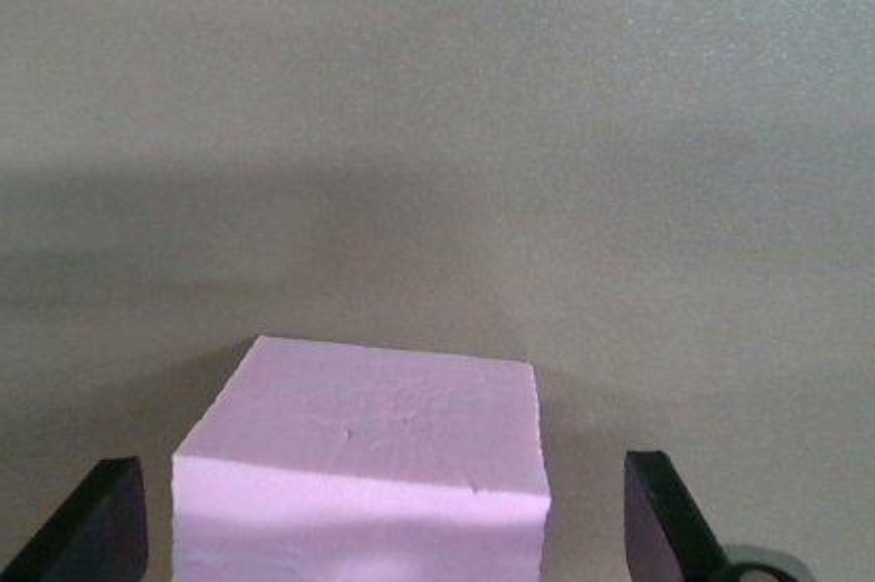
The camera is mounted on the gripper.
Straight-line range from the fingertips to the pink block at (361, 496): 1.6 inches.
